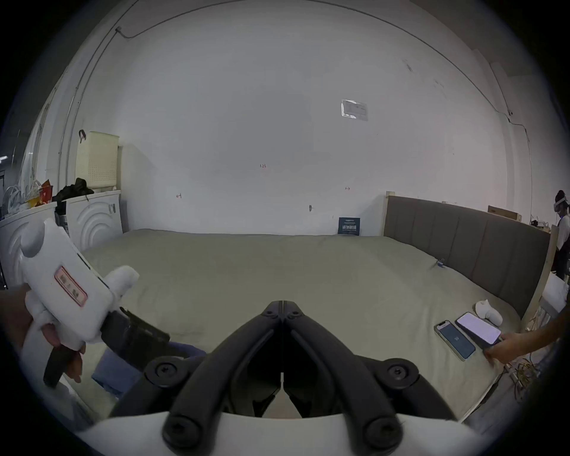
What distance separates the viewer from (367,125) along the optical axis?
1.048 m

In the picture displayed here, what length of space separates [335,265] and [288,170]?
28.38 inches

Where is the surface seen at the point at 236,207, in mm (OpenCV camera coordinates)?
(-339, -149, 1141)

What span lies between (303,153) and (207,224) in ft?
2.779

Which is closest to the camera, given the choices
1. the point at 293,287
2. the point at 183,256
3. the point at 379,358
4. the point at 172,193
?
the point at 379,358

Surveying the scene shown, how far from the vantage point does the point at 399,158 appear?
1114 millimetres

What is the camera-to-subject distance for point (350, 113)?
102.4 cm

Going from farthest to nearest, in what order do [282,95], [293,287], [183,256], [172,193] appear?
[172,193]
[282,95]
[183,256]
[293,287]

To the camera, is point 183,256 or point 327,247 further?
point 327,247

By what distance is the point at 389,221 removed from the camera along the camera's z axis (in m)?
1.065

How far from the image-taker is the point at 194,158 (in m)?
1.043

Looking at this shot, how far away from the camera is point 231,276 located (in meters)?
0.563

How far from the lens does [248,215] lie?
1158 mm

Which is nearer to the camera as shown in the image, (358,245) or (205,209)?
(358,245)

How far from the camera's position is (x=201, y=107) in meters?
0.953

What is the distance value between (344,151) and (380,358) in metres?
1.204

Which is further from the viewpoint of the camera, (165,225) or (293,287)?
(165,225)

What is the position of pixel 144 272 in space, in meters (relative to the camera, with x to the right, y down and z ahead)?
(-0.551, 0.172, 0.495)

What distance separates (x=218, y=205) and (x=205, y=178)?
216 mm

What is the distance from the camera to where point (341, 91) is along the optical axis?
97.6 cm

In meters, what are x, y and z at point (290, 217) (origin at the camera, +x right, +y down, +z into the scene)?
(0.040, -0.077, 1.178)

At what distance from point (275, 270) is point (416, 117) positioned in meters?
1.768

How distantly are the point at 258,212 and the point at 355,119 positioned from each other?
101.8 cm
